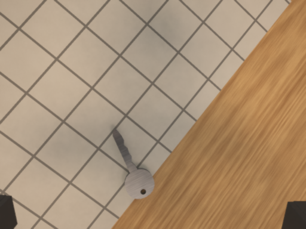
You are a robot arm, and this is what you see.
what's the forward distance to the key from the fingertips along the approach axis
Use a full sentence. Along where the gripper points, the separation between its tips and the key is 64 millimetres.
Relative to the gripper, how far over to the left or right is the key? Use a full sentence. In the left-right direction, the key is displaced from the claw by 12 millimetres to the left.
